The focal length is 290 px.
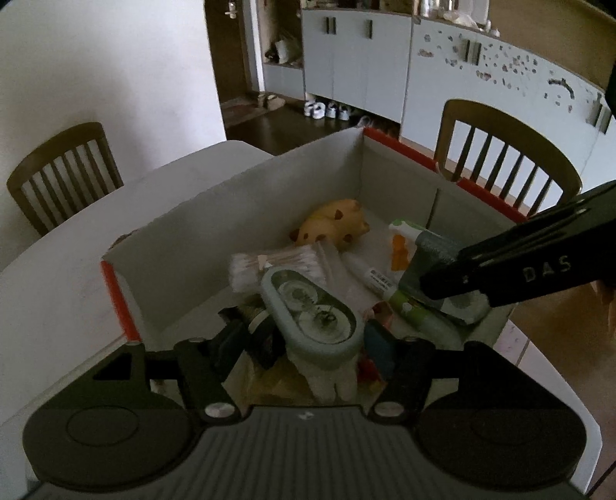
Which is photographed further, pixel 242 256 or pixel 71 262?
pixel 71 262

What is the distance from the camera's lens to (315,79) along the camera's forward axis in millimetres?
2098

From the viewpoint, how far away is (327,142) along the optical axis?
0.859 feet

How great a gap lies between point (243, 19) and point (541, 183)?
9.408ft

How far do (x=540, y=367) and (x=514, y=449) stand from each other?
0.881 ft

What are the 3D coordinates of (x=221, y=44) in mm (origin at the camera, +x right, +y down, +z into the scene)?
(-822, -2078, 2171)

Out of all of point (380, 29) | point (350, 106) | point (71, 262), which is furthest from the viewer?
point (350, 106)

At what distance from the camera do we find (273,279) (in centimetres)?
18.7

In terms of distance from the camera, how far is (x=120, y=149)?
0.911 m

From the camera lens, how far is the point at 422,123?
1660 mm

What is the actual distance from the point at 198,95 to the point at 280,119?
142.2cm

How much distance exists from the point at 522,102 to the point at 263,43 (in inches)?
93.35

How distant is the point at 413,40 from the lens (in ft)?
4.276

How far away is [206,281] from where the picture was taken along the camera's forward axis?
24.8 centimetres

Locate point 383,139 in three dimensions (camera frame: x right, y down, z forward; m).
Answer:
(0.078, -0.118, 0.266)

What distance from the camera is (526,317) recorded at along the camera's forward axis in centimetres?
105.6

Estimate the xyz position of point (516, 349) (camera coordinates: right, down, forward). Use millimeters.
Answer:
(211, 92, 220)

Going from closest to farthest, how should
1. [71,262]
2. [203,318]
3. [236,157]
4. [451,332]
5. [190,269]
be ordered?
[451,332]
[190,269]
[203,318]
[71,262]
[236,157]

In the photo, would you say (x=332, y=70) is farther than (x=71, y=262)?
Yes

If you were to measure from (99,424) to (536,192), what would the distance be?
1.910m

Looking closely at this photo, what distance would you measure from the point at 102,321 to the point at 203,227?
0.581 feet

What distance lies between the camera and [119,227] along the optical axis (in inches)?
13.91

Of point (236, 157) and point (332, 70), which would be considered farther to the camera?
point (332, 70)
